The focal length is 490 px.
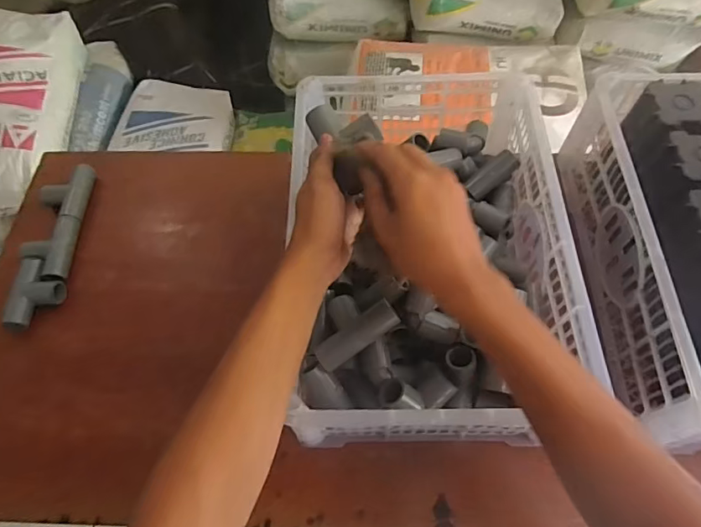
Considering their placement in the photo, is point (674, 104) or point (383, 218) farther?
point (674, 104)

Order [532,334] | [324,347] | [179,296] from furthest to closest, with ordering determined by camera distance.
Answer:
[179,296] → [324,347] → [532,334]

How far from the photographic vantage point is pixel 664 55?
1.261 m

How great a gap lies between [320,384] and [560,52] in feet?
3.255

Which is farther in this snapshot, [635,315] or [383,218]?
[635,315]

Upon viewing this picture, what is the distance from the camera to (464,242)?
1.180ft

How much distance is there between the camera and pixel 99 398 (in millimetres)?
562

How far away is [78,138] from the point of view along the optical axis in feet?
3.922

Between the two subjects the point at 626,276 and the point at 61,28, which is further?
the point at 61,28

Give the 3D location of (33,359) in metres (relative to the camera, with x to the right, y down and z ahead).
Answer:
(-0.375, 0.114, 0.576)

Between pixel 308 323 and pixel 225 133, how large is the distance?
3.303 ft

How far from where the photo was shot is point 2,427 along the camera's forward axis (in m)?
0.538

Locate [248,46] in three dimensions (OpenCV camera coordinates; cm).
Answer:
(-32.1, -68.4, 153.5)

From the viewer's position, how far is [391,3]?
1218 mm

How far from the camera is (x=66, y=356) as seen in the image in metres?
0.576

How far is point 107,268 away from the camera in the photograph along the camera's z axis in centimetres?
62.3

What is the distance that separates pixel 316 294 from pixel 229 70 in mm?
1230

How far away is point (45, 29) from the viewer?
118.8 centimetres

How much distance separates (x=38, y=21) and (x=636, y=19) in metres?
1.463

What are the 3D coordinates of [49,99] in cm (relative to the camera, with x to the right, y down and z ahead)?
(-68.8, -37.5, 111.3)

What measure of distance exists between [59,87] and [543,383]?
125.4 centimetres

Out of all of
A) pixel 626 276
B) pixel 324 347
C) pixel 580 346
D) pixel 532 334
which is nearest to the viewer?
pixel 532 334

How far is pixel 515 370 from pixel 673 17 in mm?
1198
